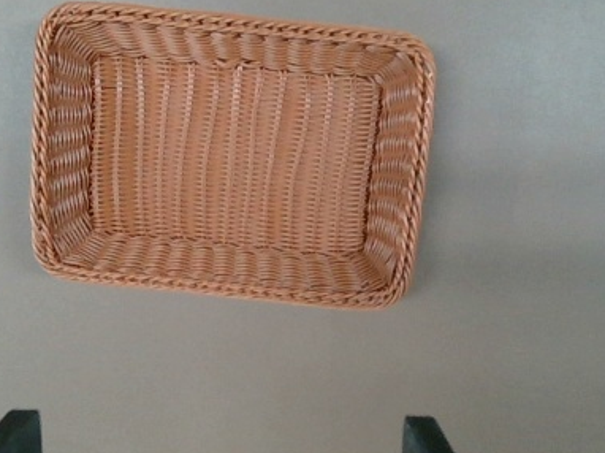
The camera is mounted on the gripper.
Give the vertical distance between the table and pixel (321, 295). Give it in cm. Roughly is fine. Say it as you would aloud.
six centimetres
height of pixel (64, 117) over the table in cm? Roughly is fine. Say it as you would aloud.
three centimetres
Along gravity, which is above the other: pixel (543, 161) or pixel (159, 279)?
pixel (159, 279)
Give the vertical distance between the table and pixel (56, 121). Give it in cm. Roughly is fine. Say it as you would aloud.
four centimetres
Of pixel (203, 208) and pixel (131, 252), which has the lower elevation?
pixel (203, 208)
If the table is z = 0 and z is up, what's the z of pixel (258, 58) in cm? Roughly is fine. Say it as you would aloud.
two centimetres
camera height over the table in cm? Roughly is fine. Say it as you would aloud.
sixty centimetres
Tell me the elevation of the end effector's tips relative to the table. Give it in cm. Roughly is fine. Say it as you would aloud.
forty-five centimetres
